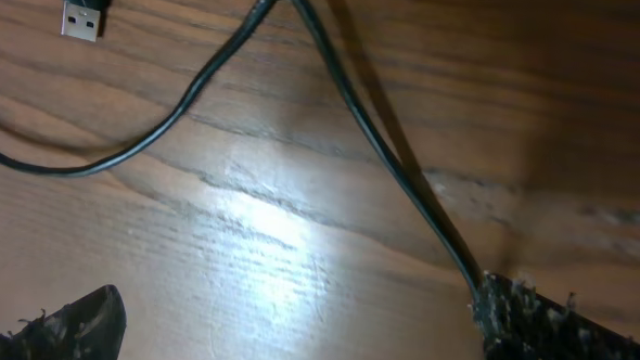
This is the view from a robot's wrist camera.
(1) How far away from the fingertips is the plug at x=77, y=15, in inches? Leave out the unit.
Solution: 5.5
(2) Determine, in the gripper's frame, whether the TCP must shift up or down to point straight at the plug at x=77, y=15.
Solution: up
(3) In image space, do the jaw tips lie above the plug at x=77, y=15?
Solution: no
